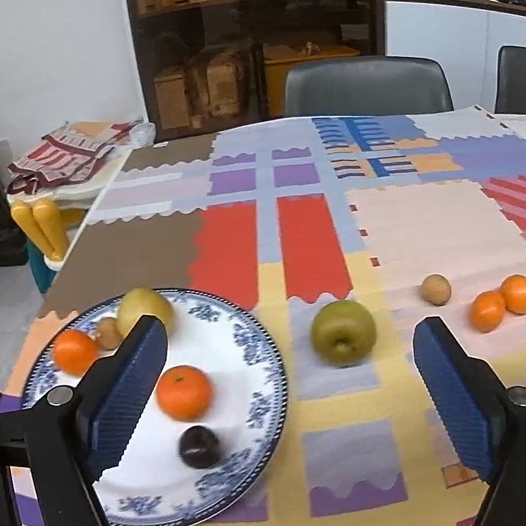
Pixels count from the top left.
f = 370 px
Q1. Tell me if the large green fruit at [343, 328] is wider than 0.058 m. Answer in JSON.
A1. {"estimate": false}

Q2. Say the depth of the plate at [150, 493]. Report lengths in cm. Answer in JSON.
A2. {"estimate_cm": 17.8}

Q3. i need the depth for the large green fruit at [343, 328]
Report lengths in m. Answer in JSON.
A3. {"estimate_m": 0.247}

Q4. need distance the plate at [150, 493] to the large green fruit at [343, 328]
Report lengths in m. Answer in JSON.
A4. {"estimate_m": 0.173}

